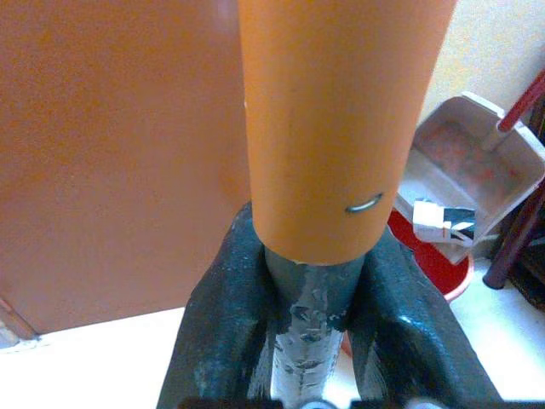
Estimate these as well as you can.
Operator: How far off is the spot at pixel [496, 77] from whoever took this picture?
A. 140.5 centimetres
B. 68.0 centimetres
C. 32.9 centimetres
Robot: B.
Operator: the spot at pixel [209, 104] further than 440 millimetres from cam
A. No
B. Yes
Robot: B.
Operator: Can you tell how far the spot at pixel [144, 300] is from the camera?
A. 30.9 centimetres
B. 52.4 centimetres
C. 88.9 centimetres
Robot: C.
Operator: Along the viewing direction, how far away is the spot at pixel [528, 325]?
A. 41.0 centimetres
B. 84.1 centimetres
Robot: B.
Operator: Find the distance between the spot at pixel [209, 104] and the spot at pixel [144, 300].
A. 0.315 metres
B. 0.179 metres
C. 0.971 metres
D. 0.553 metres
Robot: D.
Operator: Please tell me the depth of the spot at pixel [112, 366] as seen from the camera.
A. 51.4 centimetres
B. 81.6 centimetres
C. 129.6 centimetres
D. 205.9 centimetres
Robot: B.
